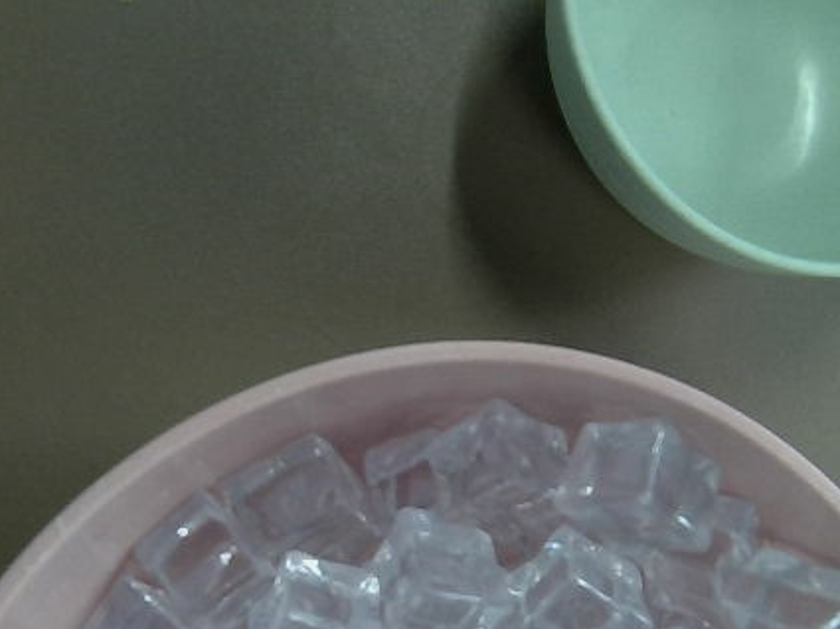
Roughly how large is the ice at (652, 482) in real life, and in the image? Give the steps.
Actual size ≈ 2.9 cm
Endpoints: (567, 471), (715, 491)
Apparent size = √((715 − 567)² + (491 − 471)²) = 149 px
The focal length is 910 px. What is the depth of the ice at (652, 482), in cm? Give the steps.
Depth = focal length × actual size ÷ apparent size = 910 × 2.9 ÷ 149 = 17.7 cm
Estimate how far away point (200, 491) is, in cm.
18.4
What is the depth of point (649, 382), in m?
0.164
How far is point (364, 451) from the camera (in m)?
0.199
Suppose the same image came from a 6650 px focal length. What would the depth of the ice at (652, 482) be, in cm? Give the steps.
Depth = focal length × actual size ÷ apparent size = 6650 × 2.9 ÷ 149 = 129.4 cm
